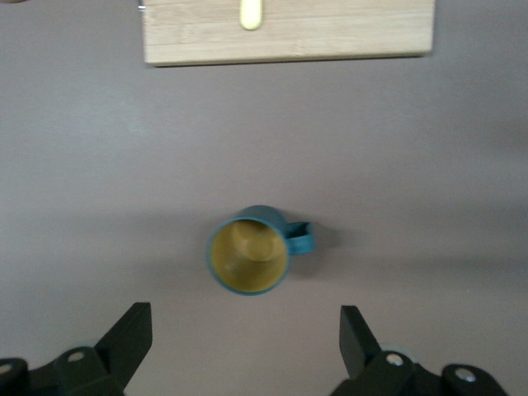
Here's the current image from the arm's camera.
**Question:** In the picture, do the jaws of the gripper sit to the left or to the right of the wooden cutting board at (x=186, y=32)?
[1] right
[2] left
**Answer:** [1]

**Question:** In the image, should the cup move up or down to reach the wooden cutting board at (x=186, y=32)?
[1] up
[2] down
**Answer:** [1]

